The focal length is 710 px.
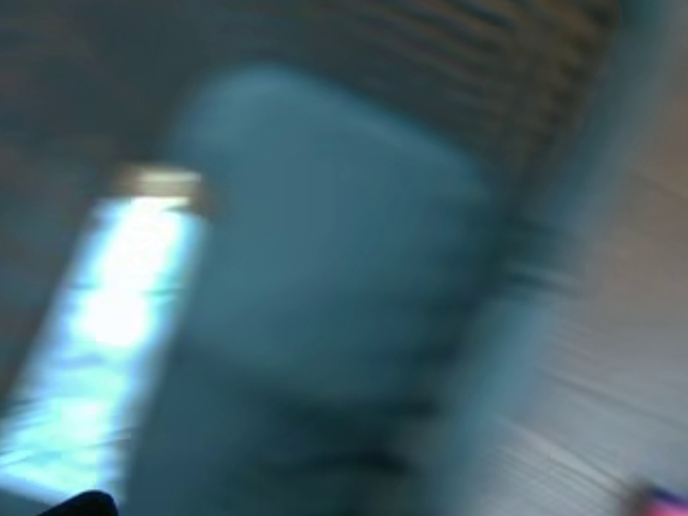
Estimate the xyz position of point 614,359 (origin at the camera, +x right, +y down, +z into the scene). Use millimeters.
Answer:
(193, 73, 481)

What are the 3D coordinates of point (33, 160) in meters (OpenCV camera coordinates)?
(-0.164, -0.052, 0.424)

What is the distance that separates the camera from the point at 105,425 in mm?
467

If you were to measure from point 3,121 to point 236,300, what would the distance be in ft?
0.561

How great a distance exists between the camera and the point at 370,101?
511 mm

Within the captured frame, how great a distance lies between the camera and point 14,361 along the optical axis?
0.472 meters

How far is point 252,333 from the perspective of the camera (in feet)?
1.611

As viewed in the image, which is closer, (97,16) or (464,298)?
(97,16)

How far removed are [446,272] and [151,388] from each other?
206 mm

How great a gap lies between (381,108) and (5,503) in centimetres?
34.7

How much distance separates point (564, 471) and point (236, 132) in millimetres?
330

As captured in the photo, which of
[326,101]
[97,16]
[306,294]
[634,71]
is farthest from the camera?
[326,101]

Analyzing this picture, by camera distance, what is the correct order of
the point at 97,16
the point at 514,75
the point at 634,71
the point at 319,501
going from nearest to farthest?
the point at 634,71 → the point at 514,75 → the point at 97,16 → the point at 319,501

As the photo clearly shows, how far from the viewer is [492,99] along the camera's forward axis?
421mm

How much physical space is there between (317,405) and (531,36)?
0.875 feet

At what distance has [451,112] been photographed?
464 mm

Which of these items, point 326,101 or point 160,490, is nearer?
point 160,490

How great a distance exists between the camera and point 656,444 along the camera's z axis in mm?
463

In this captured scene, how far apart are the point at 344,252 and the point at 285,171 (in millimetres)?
72

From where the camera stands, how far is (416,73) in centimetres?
44.4

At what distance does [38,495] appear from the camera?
47.0 cm

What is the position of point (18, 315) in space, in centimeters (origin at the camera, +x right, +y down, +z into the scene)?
(-18.8, 3.5, 46.1)

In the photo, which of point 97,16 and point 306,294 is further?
point 306,294
